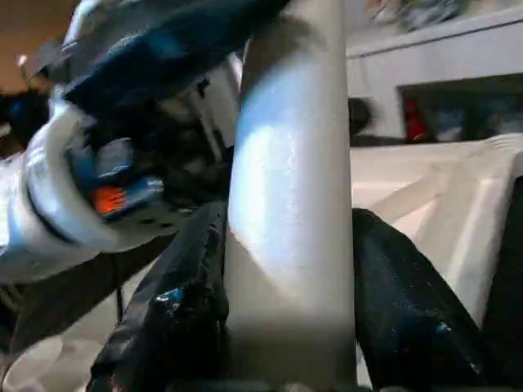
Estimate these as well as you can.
the spot at x=268, y=313 depth estimate ... 81 millimetres
the leg seen at x=290, y=197 z distance from camera ... 88 millimetres
nearest to cam (the spot at x=296, y=176|the spot at x=174, y=307) ... the spot at x=174, y=307
the spot at x=174, y=307 / the leg seen at x=290, y=197 distance ... 41 millimetres
viewer distance to the spot at x=305, y=31 ... 106 millimetres
